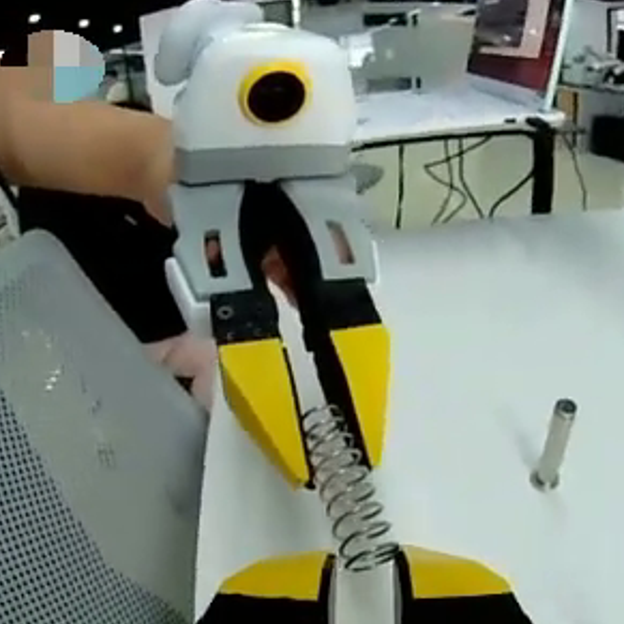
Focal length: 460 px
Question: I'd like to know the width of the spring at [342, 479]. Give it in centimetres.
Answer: 1.6

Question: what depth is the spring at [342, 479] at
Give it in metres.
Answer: 0.128

